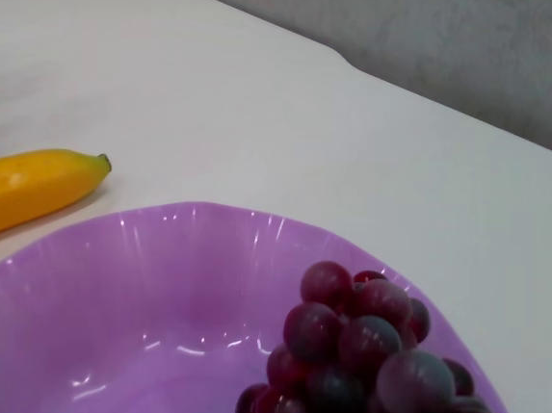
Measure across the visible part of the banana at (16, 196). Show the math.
Physical size ≈ 4.0 cm
Opposite edges: (0, 157), (27, 221)
Apparent size = √((27 - 0)² + (221 - 157)²) = 69 px
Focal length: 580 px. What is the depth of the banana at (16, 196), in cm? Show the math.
Depth = focal length × physical size / apparent size = 580 × 4.0 / 69 = 33.6 cm
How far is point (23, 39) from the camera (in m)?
0.578
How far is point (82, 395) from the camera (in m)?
0.261
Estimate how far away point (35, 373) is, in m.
0.253
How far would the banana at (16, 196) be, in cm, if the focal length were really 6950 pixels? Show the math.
Depth = focal length × physical size / apparent size = 6950 × 4.0 / 69 = 402.9 cm
